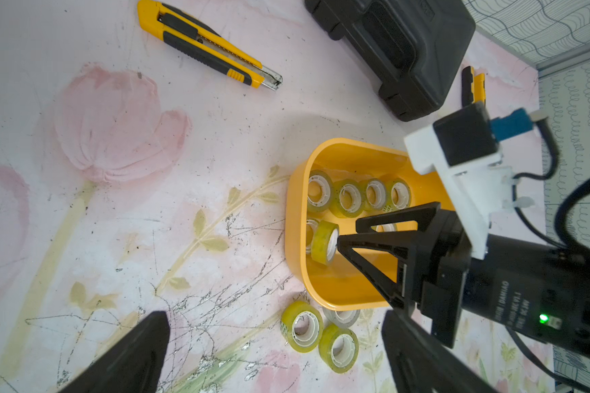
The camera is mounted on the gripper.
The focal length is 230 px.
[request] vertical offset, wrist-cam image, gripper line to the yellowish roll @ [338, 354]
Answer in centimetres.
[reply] 20.0 cm down.
